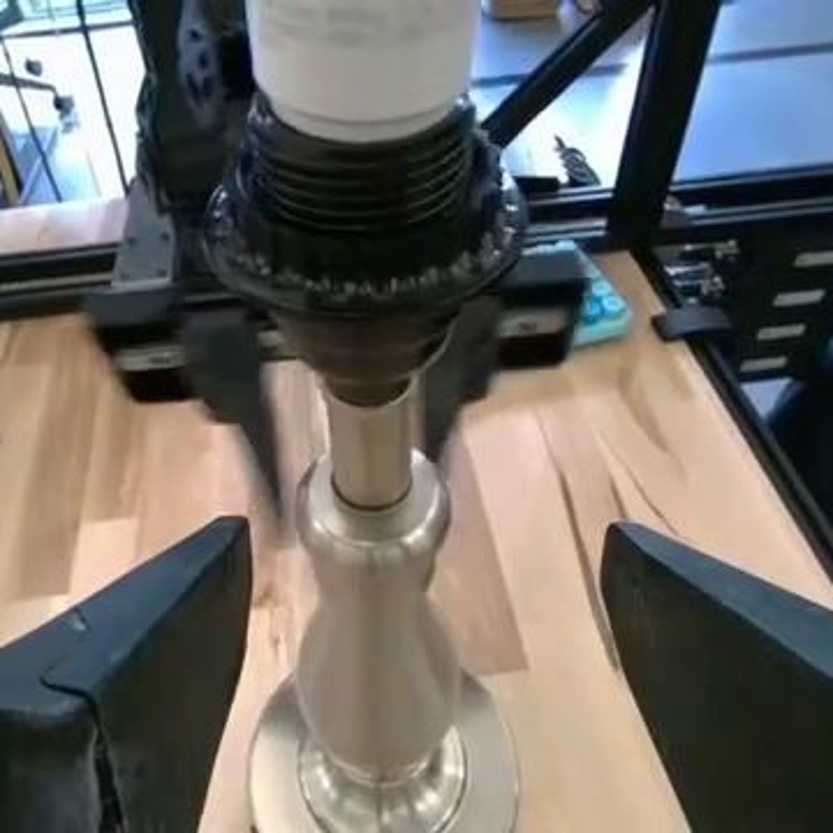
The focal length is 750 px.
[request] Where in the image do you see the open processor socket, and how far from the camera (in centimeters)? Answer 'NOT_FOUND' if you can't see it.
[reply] NOT_FOUND
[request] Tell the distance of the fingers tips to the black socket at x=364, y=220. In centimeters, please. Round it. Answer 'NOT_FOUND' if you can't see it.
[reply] 8cm.
